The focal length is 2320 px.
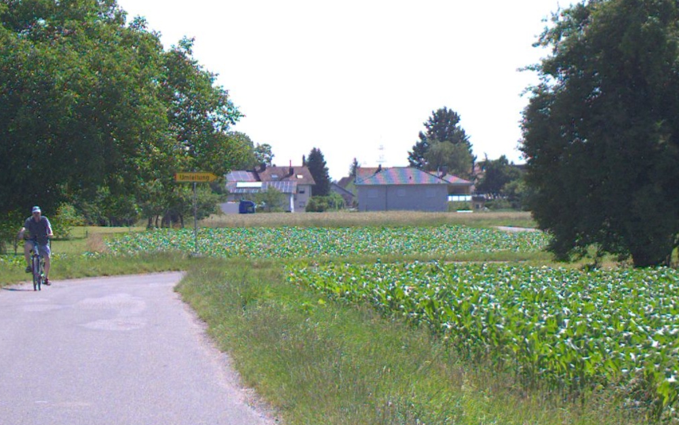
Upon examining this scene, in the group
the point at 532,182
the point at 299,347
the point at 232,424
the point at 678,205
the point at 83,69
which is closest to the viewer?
the point at 232,424

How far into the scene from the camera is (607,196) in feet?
216

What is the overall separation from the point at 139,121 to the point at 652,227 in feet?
62.5

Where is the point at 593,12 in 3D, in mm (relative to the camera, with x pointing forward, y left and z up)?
(71237, -7727, 6034)

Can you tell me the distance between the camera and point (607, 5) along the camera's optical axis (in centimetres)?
6935

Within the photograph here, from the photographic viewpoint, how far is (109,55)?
77554 mm

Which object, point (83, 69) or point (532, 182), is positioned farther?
point (83, 69)

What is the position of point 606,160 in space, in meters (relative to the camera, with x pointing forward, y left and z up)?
(65.39, -7.46, 1.44)

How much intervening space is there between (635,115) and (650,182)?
1.94 meters

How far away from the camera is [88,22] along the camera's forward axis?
3105 inches

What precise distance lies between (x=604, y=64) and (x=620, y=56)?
3.51 ft

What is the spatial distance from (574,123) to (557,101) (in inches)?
92.3

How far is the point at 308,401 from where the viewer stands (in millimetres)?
16493

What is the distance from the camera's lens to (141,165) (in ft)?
255

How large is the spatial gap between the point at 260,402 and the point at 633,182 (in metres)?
48.7

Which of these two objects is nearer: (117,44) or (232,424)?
(232,424)

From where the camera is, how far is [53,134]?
76212 millimetres

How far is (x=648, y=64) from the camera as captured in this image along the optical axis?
219ft

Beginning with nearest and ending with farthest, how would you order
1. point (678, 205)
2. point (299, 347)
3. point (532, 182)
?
point (299, 347) → point (678, 205) → point (532, 182)

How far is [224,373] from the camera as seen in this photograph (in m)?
20.6

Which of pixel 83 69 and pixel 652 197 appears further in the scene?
pixel 83 69

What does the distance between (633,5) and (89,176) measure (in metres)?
20.2

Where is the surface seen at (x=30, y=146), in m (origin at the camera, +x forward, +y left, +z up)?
(77.30, 10.30, 2.19)
